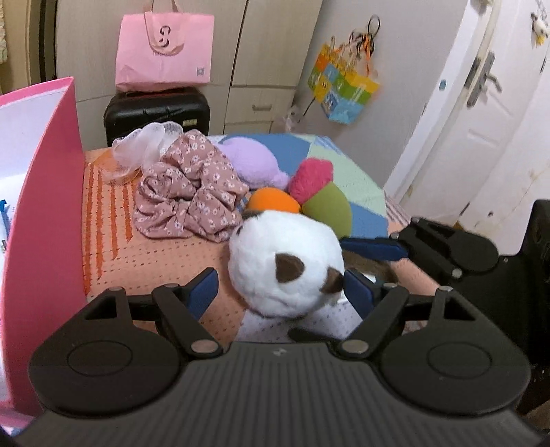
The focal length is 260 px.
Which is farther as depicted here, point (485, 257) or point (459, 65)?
point (459, 65)

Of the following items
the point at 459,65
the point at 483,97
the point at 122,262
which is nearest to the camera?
the point at 122,262

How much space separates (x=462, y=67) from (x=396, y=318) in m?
0.849

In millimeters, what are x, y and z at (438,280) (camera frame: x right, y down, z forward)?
(112, 48, 150)

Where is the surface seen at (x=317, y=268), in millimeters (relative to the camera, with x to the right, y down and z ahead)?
(23, 32, 143)

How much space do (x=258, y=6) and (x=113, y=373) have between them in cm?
109.3

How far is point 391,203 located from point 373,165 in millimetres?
555

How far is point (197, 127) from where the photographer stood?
0.777 m

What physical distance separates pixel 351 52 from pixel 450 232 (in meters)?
0.820

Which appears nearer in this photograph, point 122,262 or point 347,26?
point 122,262

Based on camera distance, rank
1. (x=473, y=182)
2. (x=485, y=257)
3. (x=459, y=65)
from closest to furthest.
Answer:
(x=485, y=257)
(x=459, y=65)
(x=473, y=182)

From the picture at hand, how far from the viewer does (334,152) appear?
41.3cm

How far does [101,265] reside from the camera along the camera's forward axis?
17.1cm

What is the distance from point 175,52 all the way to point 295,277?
81.3 cm

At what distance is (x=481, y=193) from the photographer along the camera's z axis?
4.026 ft

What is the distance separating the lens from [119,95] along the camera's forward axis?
0.682 meters

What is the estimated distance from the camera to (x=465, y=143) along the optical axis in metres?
0.781

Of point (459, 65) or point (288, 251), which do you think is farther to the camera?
point (459, 65)

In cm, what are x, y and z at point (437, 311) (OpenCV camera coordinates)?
(5.4, 3.4, 7.1)

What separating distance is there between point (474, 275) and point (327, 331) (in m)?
0.120

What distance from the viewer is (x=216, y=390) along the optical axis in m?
0.042

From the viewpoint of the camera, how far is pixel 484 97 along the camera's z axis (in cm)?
62.3

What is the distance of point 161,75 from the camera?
0.656m
